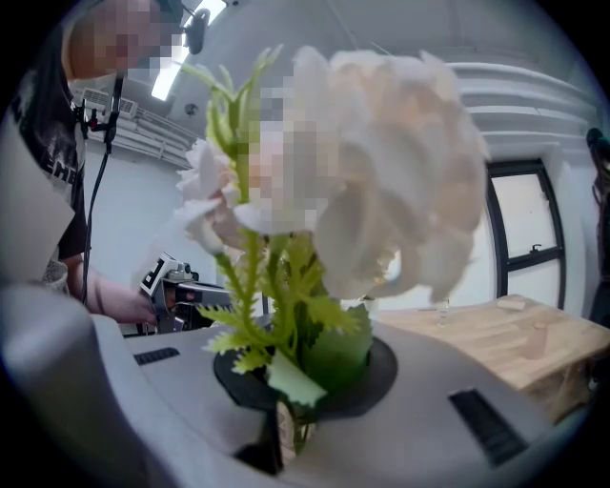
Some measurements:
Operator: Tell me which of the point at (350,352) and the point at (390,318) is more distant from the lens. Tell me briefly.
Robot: I'd go with the point at (390,318).
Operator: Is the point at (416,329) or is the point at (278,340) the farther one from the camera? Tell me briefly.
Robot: The point at (416,329) is deeper.
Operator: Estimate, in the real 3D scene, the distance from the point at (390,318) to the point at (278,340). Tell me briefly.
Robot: I'd say 85.6 centimeters.
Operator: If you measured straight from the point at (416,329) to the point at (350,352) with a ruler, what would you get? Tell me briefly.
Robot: I get 72.4 centimeters.
